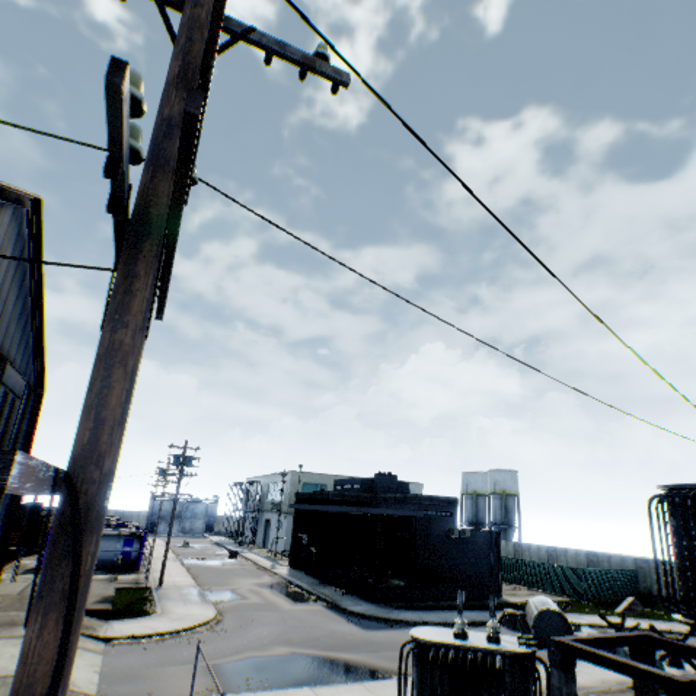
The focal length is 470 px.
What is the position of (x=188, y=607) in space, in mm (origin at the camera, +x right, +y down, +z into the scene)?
(-8758, 14449, 25785)

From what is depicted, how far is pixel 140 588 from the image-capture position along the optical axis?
31086 mm

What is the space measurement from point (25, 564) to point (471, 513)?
54.4m

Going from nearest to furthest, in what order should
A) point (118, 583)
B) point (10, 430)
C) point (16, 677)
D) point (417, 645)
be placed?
point (16, 677) < point (417, 645) < point (10, 430) < point (118, 583)

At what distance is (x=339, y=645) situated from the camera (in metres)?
20.8

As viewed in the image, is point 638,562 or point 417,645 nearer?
point 417,645

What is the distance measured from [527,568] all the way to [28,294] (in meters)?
42.9

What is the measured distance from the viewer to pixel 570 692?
25.5 feet

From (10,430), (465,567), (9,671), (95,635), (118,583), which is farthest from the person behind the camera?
(465,567)

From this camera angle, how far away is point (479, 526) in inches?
2665

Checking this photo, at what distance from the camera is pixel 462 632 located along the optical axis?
10.5 meters

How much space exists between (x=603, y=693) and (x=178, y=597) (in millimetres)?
23212

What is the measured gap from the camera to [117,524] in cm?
4642

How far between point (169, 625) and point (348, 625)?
29.6 feet

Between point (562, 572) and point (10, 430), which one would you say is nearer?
point (10, 430)

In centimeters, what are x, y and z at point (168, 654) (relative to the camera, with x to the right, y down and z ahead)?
(-707, 1217, 1841)

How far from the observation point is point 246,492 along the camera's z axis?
6683 centimetres

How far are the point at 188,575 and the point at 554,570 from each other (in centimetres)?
3026

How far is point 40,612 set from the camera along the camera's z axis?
2.03 meters

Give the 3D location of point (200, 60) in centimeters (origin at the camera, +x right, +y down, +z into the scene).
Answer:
(-96, -188, 316)

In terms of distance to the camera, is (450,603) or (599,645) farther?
(450,603)

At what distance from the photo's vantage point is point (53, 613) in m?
2.03

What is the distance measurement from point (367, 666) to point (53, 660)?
1993 centimetres
